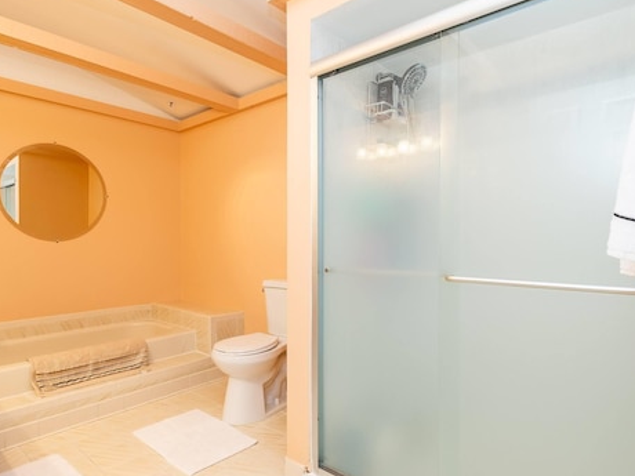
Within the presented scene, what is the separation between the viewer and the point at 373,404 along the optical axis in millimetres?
1674

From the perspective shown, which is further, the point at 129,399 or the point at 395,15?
the point at 129,399

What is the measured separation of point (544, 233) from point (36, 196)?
3561mm

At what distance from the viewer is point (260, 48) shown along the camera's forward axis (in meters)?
2.40

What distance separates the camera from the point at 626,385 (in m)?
1.17

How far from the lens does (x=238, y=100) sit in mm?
3395

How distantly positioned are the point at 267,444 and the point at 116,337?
1.93 metres

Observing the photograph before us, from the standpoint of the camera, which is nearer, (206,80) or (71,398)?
(71,398)

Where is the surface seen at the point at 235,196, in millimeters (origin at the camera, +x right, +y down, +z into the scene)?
(-744, -367, 3527)

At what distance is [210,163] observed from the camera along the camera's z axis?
3.76 m

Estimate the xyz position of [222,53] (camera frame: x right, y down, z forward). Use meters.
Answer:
(-0.71, -1.36, 2.95)

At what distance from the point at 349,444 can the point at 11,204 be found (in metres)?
3.07

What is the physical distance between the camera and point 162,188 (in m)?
3.92

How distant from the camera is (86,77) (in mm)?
3328

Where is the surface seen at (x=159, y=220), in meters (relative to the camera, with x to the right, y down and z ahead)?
(-1.59, -0.18, 3.89)

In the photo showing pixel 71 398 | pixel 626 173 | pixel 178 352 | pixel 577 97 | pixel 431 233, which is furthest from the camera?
pixel 178 352

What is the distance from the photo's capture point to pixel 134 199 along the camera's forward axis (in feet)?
12.2

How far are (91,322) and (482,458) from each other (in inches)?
126

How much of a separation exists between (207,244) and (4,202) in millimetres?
1622

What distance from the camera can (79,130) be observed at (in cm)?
334

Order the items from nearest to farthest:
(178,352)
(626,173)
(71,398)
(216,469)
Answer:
(626,173) < (216,469) < (71,398) < (178,352)

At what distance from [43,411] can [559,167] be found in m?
2.88
